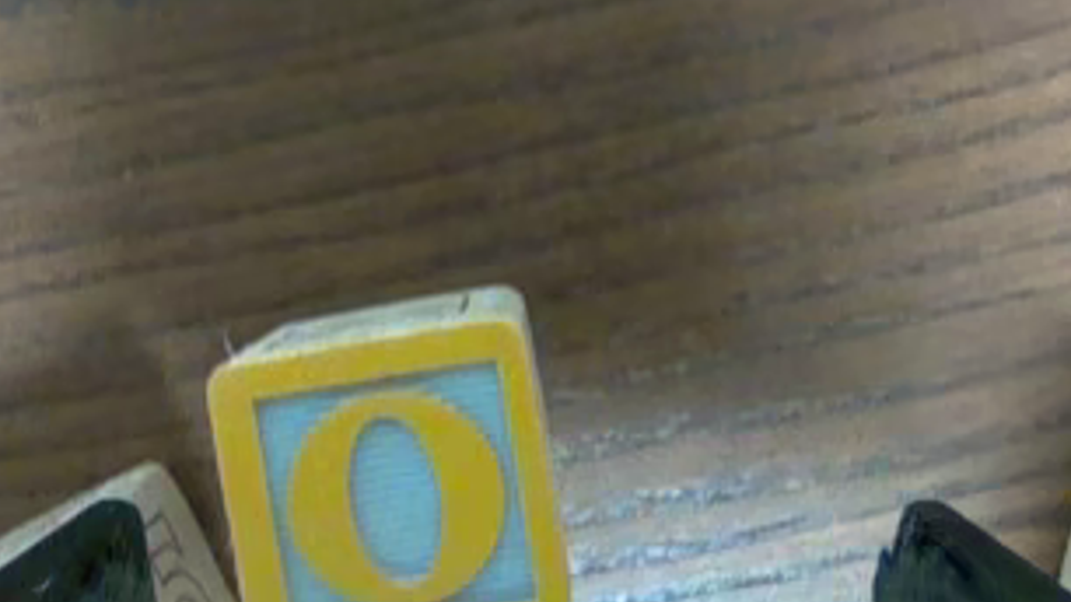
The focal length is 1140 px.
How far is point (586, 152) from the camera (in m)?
0.133
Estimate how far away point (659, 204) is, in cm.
13.3
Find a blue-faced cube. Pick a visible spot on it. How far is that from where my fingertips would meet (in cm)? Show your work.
Where the fingertips would meet: at (494, 572), depth ≈ 9.5 cm
Blue-faced cube: at (376, 411), depth ≈ 10.2 cm
Ahead = object depth − fingertip depth = 10.2 − 9.5 = 0.7 cm
Right of the fingertips ≈ -1.1 cm
Down from the fingertips ≈ -1.2 cm
Straight-line distance = √(ahead² + right² + down²) = √(0.7² + (-1.1)² + (-1.2)²) = 1.8 cm
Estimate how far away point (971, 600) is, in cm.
7.7
